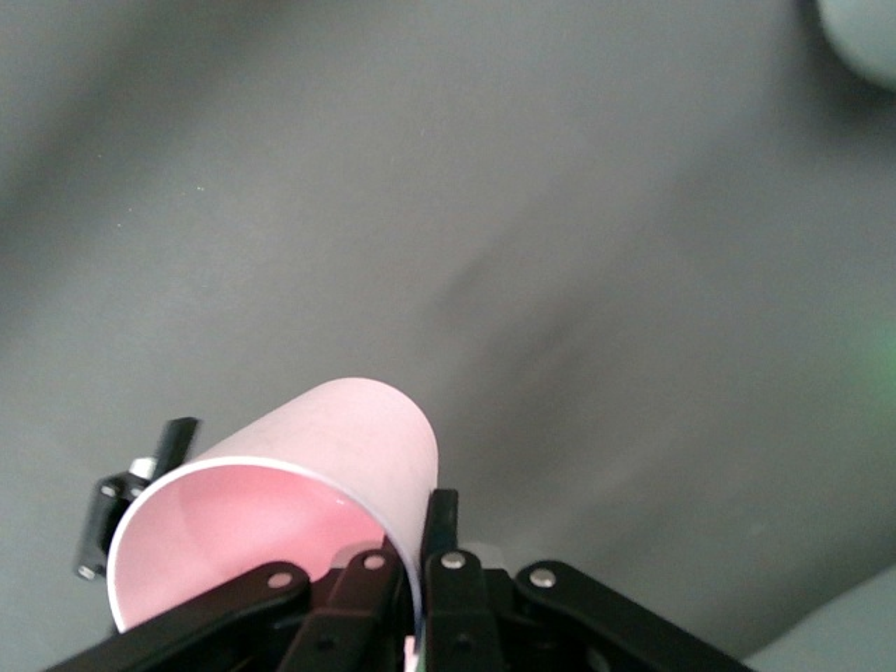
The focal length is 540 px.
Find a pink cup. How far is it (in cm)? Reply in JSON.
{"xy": [272, 504], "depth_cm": 18.1}
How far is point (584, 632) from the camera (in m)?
0.095
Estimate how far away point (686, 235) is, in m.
0.579
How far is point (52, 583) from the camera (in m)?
0.760
